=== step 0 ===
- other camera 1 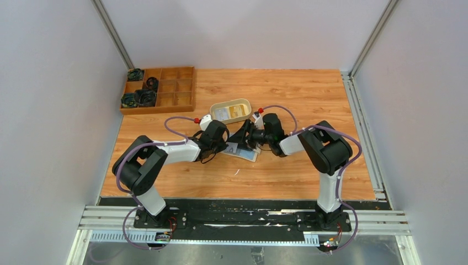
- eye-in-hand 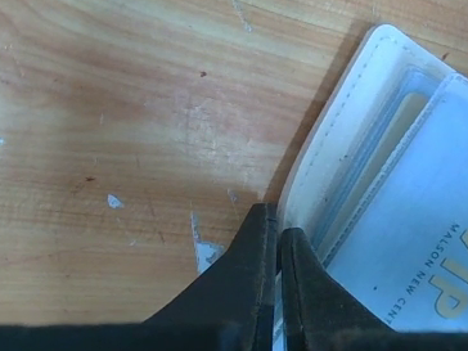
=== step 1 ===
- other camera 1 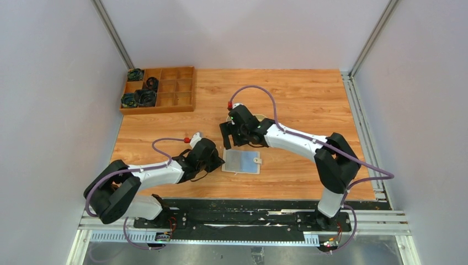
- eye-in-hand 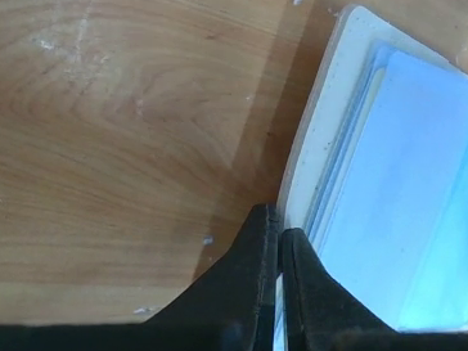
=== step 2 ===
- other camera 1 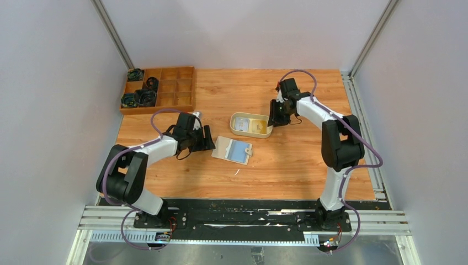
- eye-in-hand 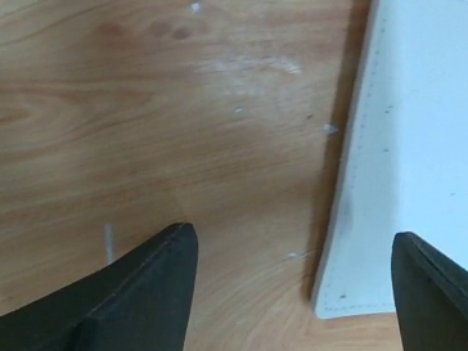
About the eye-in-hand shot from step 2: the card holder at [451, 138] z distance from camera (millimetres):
166
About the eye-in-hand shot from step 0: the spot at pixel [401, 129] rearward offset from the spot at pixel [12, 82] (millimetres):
20
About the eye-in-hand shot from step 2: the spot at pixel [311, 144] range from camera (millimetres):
159
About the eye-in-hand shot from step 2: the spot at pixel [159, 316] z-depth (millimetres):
133
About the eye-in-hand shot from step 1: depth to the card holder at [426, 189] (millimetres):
191
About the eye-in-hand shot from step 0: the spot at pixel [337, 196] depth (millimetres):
149
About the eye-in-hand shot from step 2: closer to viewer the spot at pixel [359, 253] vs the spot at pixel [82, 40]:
spot at pixel [82, 40]
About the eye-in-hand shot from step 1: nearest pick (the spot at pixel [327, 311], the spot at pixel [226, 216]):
spot at pixel [327, 311]
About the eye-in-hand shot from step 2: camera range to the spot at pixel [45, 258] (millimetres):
145
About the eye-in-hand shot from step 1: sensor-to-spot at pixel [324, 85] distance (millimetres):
146
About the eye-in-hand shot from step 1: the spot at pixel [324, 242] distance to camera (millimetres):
165
